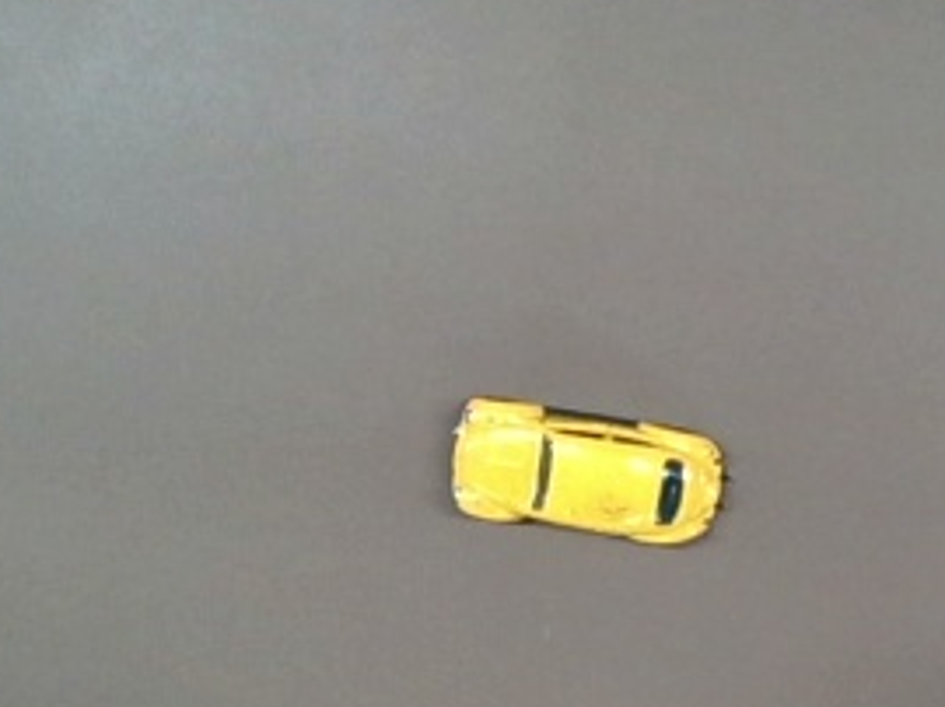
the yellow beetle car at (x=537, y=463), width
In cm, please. 4.4
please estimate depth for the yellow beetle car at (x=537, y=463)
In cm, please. 52.2
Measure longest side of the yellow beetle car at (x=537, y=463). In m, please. 0.104
